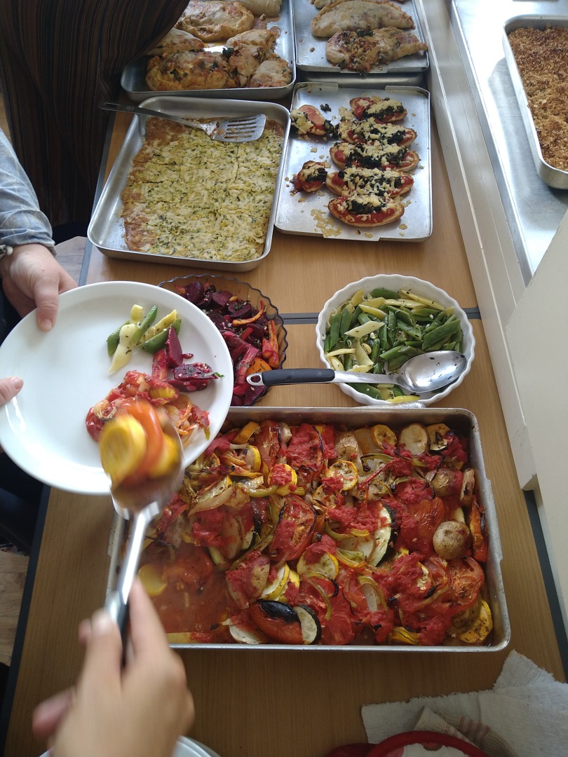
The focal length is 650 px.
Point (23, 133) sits 129 cm from the camera.
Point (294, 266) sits 111 cm from the camera.
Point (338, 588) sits 75 cm from the camera.
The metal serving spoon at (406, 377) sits 93 cm from the camera.
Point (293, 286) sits 108 cm from the camera.
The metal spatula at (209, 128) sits 125 cm from the camera.
